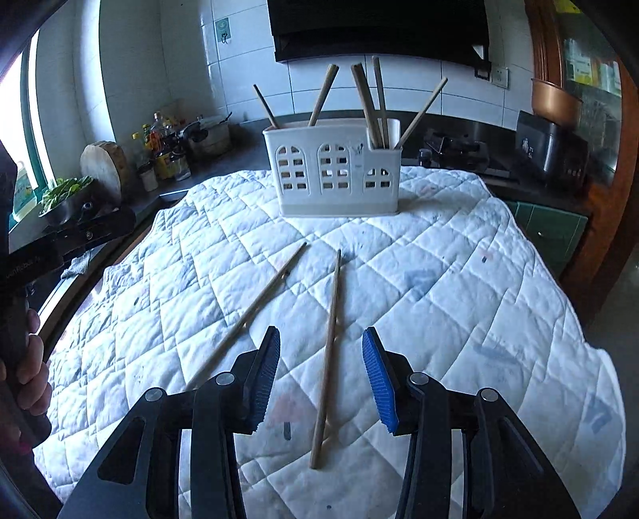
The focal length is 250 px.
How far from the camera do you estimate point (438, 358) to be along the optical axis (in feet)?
0.613

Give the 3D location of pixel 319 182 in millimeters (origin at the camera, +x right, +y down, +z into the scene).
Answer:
(1, -130, 342)

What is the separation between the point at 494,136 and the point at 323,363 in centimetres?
121.8

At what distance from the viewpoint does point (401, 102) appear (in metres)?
0.829

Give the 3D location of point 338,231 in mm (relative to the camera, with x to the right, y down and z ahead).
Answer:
(29, -57, 344)

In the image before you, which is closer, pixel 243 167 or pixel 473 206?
pixel 473 206

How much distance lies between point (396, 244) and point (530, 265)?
204mm

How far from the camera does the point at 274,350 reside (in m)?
0.106

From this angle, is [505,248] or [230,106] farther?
[230,106]

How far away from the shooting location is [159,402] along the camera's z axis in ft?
0.197

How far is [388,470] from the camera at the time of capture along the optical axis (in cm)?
12.4

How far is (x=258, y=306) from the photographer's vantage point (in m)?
0.253

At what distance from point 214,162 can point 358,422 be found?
100.8 centimetres

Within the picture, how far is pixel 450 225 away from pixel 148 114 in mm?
1272

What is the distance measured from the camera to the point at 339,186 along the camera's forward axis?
1.128 ft

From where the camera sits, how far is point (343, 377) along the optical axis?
187 mm

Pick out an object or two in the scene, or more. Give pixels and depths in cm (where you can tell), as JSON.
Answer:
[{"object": "pot", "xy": [214, 138], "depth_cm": 86.7}, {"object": "black appliance", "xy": [552, 147]}, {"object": "round chopping board", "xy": [105, 165]}]

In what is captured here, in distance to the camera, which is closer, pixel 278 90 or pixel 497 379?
pixel 497 379
